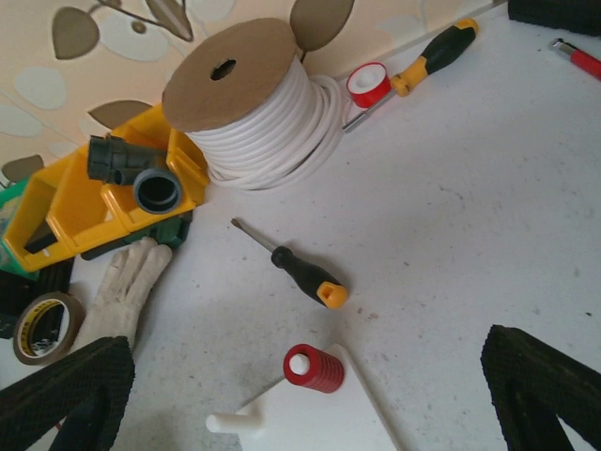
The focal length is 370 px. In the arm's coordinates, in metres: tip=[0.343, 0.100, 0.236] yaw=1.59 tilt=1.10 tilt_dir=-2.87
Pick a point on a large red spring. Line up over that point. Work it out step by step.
Large red spring: pixel (310, 366)
Going straight down, the gripper lands at: (442, 419)
Error right in the picture ≈ -0.074 m
Error up in the picture ≈ 0.031 m
Picture right, in the arm's axes = (cos(yaw), sin(yaw)) = (cos(1.59), sin(1.59)) = (-0.019, 1.000)
Picture up, in the arm's axes = (-sin(yaw), cos(yaw)) = (-1.000, -0.019)
Move = error right * picture right + error up * picture up = -0.074 * (-0.019, 1.000) + 0.031 * (-1.000, -0.019) = (-0.030, -0.075) m
New position = tip + move = (0.343, 0.100) + (-0.030, -0.075) = (0.313, 0.025) m
Length of the move = sqrt((-0.030)^2 + (-0.075)^2) = 0.081 m
Lined up before the move (within 0.02 m)? 0.081 >= 0.02, so no
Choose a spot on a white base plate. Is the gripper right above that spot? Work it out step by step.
White base plate: pixel (303, 418)
Going straight down, the gripper lands at: (442, 419)
Error right in the picture ≈ -0.114 m
Error up in the picture ≈ 0.005 m
Picture right, in the arm's axes = (cos(yaw), sin(yaw)) = (cos(1.59), sin(1.59)) = (-0.019, 1.000)
Picture up, in the arm's axes = (-sin(yaw), cos(yaw)) = (-1.000, -0.019)
Move = error right * picture right + error up * picture up = -0.114 * (-0.019, 1.000) + 0.005 * (-1.000, -0.019) = (-0.003, -0.114) m
New position = tip + move = (0.343, 0.100) + (-0.003, -0.114) = (0.340, -0.014) m
Length of the move = sqrt((-0.003)^2 + (-0.114)^2) = 0.114 m
Lined up (within 0.02 m)? 0.114 >= 0.02, so no
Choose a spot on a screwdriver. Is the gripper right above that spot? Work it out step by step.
Screwdriver: pixel (315, 282)
Going straight down, the gripper lands at: (442, 419)
Error right in the picture ≈ -0.086 m
Error up in the picture ≈ 0.114 m
Picture right, in the arm's axes = (cos(yaw), sin(yaw)) = (cos(1.59), sin(1.59)) = (-0.019, 1.000)
Picture up, in the arm's axes = (-sin(yaw), cos(yaw)) = (-1.000, -0.019)
Move = error right * picture right + error up * picture up = -0.086 * (-0.019, 1.000) + 0.114 * (-1.000, -0.019) = (-0.112, -0.088) m
New position = tip + move = (0.343, 0.100) + (-0.112, -0.088) = (0.231, 0.012) m
Length of the move = sqrt((-0.112)^2 + (-0.088)^2) = 0.142 m
Lined up (within 0.02 m)? 0.142 >= 0.02, so no
